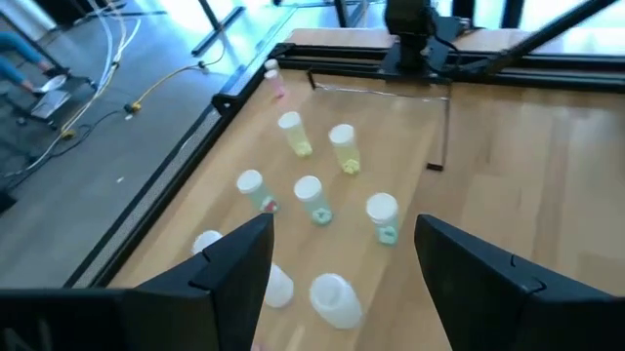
| range to the point at (147, 31) | 352.0 centimeters |
| how much farther the point at (79, 201) is than the point at (585, 45) | 152.2 centimeters |
| the point at (609, 52) z-depth | 54.6 centimeters |
